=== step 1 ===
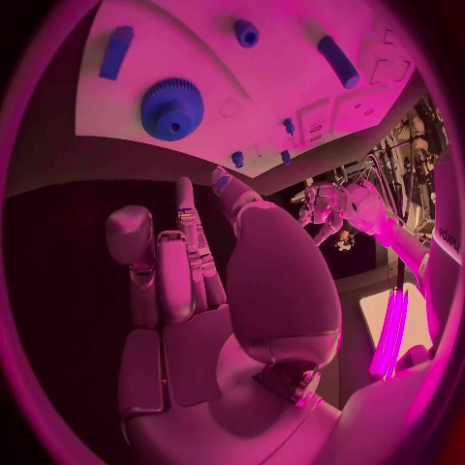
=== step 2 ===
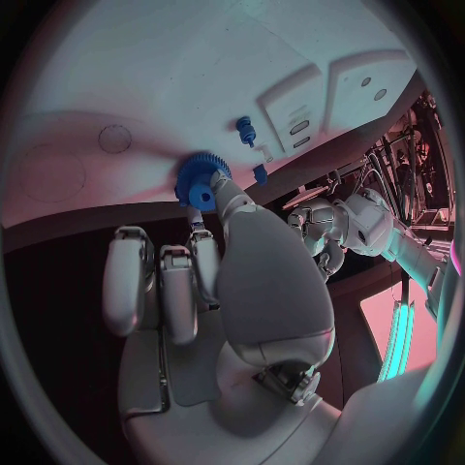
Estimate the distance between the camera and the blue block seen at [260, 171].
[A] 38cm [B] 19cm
[B]
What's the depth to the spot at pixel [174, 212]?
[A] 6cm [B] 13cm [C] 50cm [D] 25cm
[D]
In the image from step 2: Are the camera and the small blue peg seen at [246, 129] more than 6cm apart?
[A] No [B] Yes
[B]
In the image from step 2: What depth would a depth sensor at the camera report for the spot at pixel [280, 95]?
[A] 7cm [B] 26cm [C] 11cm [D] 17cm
[A]
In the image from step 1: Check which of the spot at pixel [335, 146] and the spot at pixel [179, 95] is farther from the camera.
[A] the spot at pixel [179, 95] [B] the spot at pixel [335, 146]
[B]
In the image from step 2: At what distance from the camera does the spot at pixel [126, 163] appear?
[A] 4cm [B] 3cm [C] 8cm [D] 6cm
[C]
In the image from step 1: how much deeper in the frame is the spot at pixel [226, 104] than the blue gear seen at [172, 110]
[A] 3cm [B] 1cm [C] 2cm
[A]
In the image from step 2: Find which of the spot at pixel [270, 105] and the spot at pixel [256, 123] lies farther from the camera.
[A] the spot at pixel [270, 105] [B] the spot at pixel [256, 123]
[B]
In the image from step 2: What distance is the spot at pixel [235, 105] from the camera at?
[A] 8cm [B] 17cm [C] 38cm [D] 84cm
[A]
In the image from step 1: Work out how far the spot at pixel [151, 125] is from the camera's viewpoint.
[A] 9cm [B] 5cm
[A]
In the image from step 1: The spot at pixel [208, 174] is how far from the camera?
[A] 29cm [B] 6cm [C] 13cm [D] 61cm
[A]
